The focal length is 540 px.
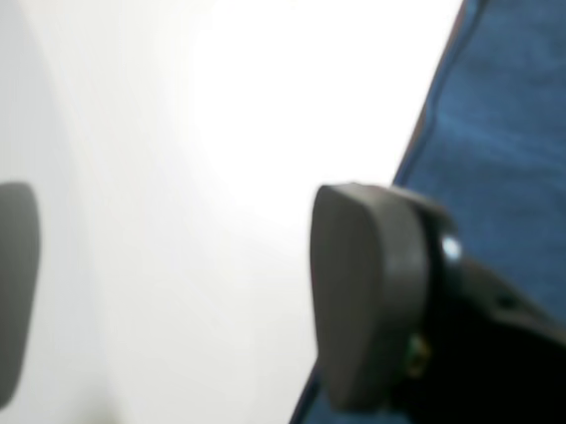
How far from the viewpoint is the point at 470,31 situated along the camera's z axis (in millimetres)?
287

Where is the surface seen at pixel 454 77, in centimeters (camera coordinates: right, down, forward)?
(7.8, -6.3, 28.0)

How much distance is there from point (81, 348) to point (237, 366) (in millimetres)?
71

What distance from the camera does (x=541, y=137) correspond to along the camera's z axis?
28.1 cm

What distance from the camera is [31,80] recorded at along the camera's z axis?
0.826 ft

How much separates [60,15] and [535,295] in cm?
26.0

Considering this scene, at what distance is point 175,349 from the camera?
0.237 meters

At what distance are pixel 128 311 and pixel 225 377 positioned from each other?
5.3 cm

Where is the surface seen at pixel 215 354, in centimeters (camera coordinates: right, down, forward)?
(-3.1, 6.4, 23.9)

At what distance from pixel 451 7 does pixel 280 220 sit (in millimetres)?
134

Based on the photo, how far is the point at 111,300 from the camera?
9.30 inches

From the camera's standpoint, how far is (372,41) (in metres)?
0.279

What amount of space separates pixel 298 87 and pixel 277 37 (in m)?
0.027

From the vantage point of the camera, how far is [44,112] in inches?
9.82

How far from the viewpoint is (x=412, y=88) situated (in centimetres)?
27.6

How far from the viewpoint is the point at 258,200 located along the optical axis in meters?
0.255

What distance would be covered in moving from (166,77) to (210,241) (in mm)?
83

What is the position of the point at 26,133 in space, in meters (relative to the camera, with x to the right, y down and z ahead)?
(-0.123, -0.038, 0.246)
